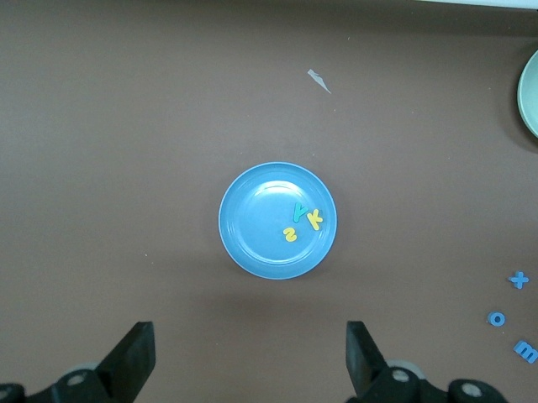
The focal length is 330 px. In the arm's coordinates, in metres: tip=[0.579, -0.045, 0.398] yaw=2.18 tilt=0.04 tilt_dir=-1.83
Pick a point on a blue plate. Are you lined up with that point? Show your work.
Blue plate: pixel (253, 243)
Spot straight below the gripper: (272, 227)
Offset right in the image ≈ -0.032 m
Offset up in the image ≈ -0.027 m
Image right, in the arm's axes = (cos(yaw), sin(yaw)) = (cos(2.18), sin(2.18)) = (-0.572, 0.820)
Image up, in the arm's axes = (-sin(yaw), cos(yaw)) = (-0.820, -0.572)
Move = offset right × image right + offset up × image up = -0.032 × (-0.572, 0.820) + (-0.027) × (-0.820, -0.572) = (0.040, -0.011) m
Target = tip + move = (0.579, -0.045) + (0.040, -0.011) = (0.619, -0.056) m
Distance to move = √(0.040² + (-0.011)²) = 0.041 m
Lined up (within 0.02 m)? 0.041 ≥ 0.02, so no
